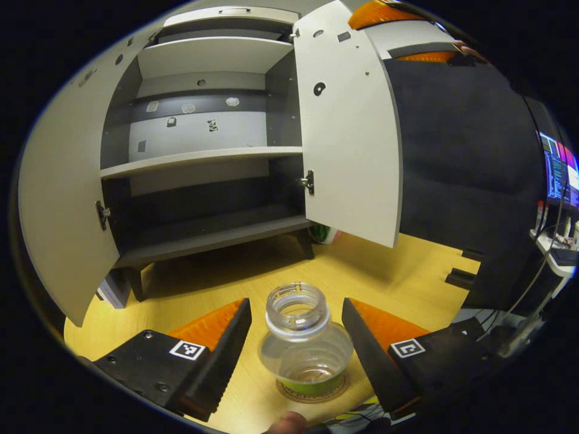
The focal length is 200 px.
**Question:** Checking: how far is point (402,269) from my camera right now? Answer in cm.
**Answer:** around 40.4 centimetres

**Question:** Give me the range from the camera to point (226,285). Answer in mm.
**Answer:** around 410 millimetres

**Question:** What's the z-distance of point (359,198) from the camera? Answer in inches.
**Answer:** around 12.3 inches

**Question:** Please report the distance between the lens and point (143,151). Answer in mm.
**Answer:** around 445 millimetres

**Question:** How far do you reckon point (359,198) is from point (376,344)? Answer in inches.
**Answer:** around 10.8 inches

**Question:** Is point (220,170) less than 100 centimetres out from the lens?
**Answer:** yep

